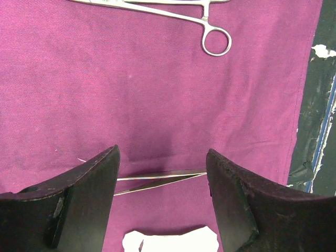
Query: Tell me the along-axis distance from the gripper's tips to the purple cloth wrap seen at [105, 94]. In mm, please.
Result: I'd say 50 mm.
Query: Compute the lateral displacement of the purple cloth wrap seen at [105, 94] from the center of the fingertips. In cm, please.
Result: Roughly 4.8 cm left for the purple cloth wrap seen at [105, 94].
